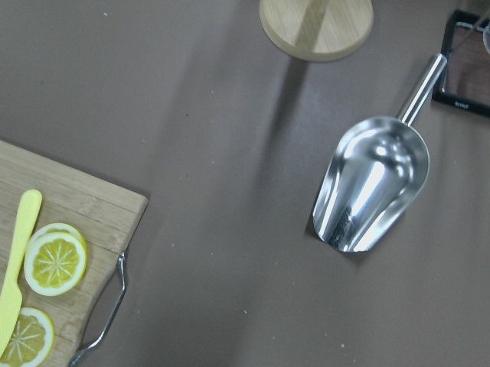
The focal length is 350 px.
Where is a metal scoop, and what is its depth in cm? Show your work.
Pixel: (378, 168)
Endpoints: (338, 249), (435, 55)
Span in the image = √((435 − 338)² + (249 − 55)²) = 217 px
True span ≈ 24.2 cm
Distance from the camera = focal length × true span ÷ span in the image = 350 × 24.2 ÷ 217 = 39.0 cm
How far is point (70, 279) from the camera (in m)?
0.336
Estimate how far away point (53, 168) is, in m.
0.384
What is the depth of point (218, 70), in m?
0.443
